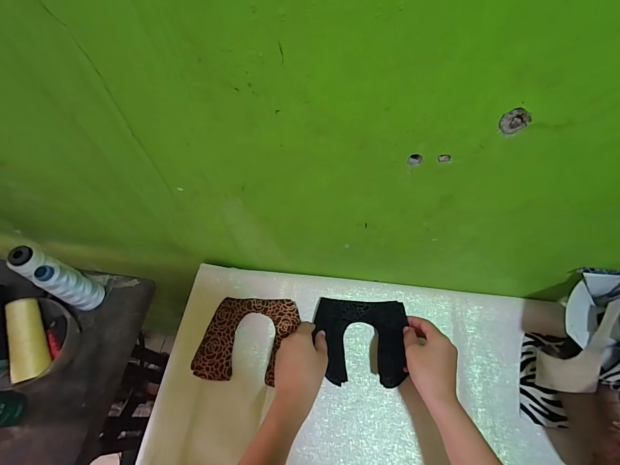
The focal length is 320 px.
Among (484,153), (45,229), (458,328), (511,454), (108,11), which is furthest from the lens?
(45,229)

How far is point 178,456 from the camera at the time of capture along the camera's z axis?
0.415 m

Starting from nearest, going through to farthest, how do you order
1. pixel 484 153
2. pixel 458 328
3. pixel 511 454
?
pixel 484 153, pixel 511 454, pixel 458 328

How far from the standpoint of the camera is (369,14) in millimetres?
193

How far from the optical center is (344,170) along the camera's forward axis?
31.5 cm

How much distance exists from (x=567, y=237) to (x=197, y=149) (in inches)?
17.07

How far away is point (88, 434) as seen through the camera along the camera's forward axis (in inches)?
17.48

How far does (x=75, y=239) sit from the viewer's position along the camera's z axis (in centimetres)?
56.8

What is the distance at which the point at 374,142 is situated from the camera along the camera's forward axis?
27.9cm

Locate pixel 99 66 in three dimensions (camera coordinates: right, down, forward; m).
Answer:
(-0.165, -0.130, 0.249)

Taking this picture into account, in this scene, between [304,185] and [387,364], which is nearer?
[304,185]

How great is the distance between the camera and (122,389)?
92.2 cm

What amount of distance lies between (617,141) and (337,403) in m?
0.423

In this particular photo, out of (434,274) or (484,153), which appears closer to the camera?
(484,153)

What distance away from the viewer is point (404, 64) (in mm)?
217

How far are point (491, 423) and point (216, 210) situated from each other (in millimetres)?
470

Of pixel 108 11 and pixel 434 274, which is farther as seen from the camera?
pixel 434 274

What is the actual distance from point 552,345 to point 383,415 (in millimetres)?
270

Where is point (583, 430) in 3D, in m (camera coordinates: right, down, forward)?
(0.351, 0.254, 0.409)

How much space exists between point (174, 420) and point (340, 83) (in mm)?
465

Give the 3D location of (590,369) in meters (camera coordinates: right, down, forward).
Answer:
(0.335, 0.163, 0.381)

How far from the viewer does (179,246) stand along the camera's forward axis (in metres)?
0.527

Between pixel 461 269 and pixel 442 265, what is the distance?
0.030 metres
